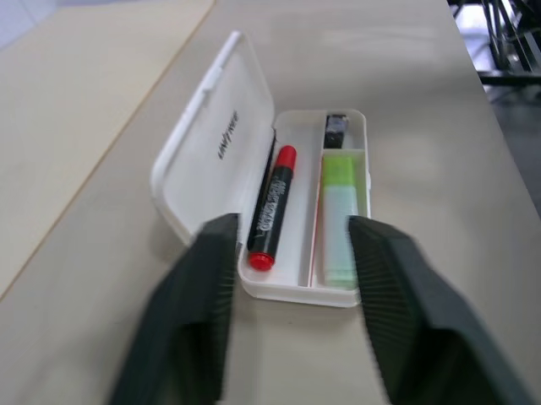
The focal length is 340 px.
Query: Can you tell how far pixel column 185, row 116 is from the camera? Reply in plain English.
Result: I'd say 178 millimetres.
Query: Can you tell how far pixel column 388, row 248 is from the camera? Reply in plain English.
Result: I'd say 76 millimetres.
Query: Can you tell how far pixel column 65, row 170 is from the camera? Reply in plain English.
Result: I'd say 327 millimetres.
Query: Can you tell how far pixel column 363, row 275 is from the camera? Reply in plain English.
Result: I'd say 90 millimetres.
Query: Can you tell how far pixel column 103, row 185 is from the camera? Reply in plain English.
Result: I'd say 310 millimetres.
